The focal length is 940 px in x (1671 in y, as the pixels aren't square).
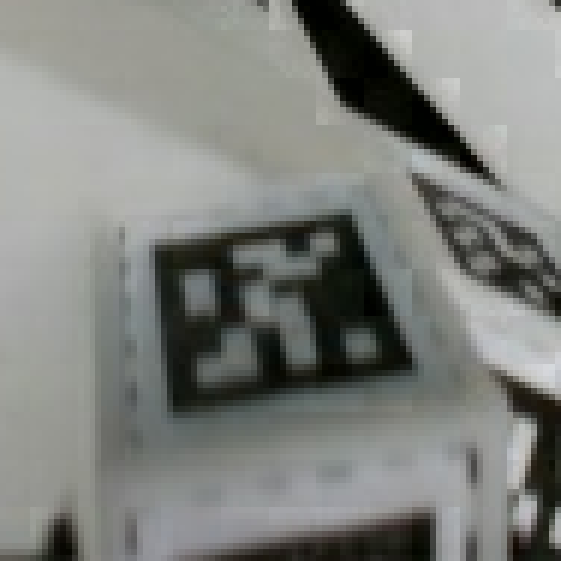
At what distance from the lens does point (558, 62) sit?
172 mm

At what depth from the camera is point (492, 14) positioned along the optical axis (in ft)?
0.552

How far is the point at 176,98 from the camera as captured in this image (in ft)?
0.344

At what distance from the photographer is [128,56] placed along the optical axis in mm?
107

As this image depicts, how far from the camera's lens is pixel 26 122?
9.6 cm

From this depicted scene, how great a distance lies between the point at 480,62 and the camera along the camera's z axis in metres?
0.170

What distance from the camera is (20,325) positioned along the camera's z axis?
100 millimetres

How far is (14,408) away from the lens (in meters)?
0.101

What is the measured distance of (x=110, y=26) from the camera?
110 millimetres
